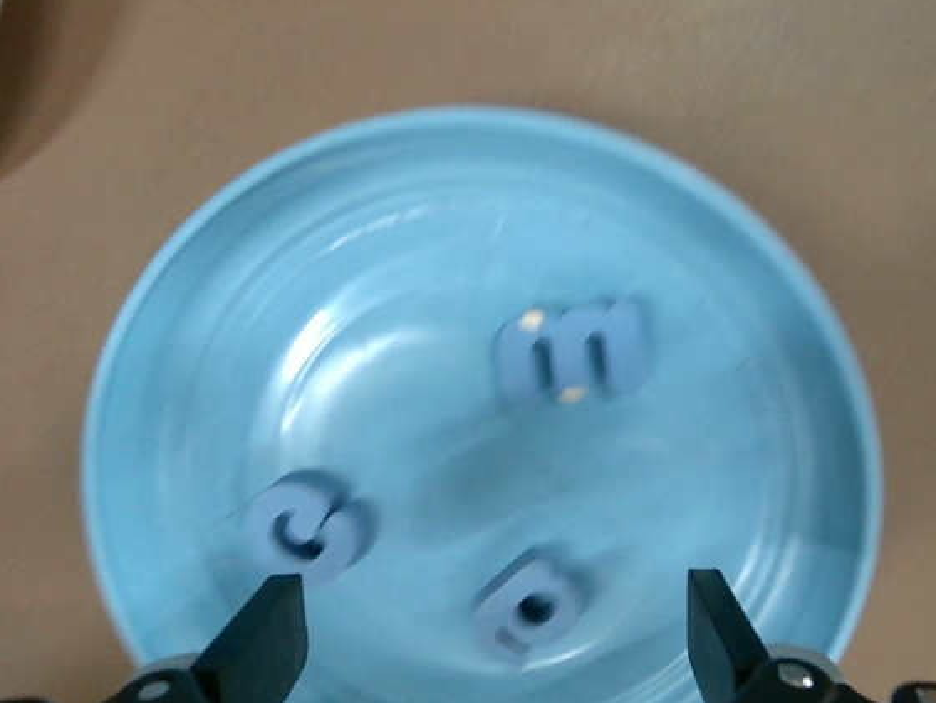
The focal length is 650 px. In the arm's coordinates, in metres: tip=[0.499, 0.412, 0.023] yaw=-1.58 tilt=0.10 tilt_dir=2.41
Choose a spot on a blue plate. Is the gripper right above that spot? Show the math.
Blue plate: at (312, 328)
Where the gripper would land: (505, 541)
Gap right in the image ≈ -0.050 m
Gap up in the image ≈ 0.063 m
Image right, in the arm's axes = (cos(yaw), sin(yaw)) = (cos(-1.58), sin(-1.58)) = (-0.009, -1.000)
Image up, in the arm's axes = (-sin(yaw), cos(yaw)) = (1.000, -0.009)
Move = gap right × image right + gap up × image up = -0.050 × (-0.009, -1.000) + 0.063 × (1.000, -0.009) = (0.063, 0.049) m
New position = tip + move = (0.499, 0.412) + (0.063, 0.049) = (0.562, 0.461) m
Distance to move = √(0.063² + 0.049²) = 0.080 m
Lined up (within 0.02 m)? 0.080 ≥ 0.02, so no
